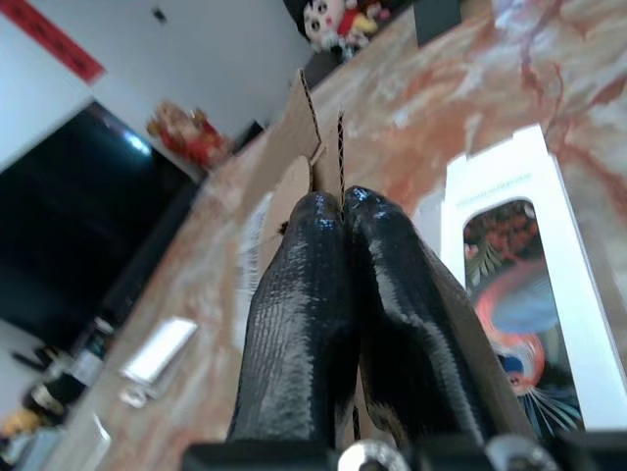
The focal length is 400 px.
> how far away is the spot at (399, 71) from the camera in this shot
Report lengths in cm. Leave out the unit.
50.2
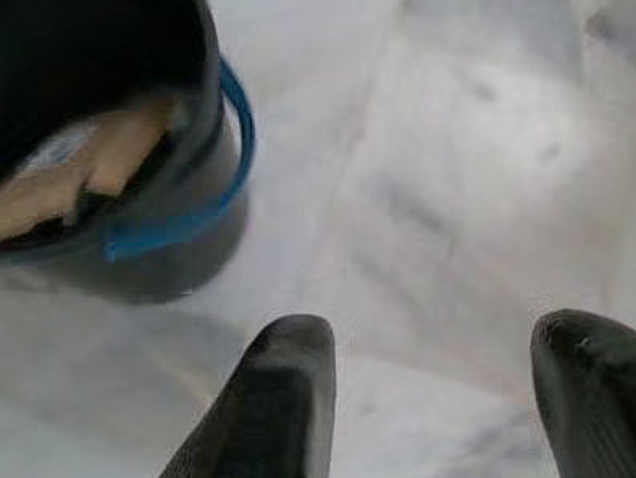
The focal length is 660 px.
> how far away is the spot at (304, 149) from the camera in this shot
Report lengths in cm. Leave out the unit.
76.0
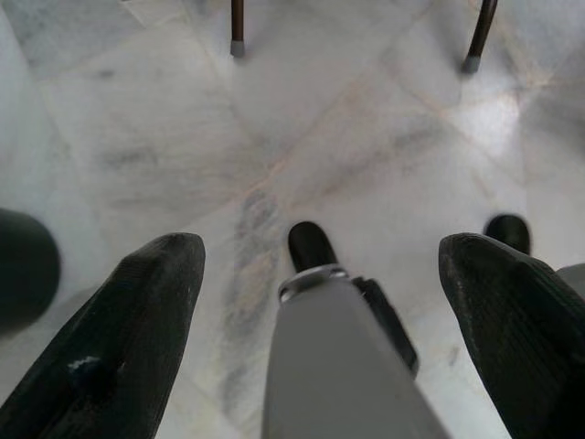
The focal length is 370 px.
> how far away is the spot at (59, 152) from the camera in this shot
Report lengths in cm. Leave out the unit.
68.6
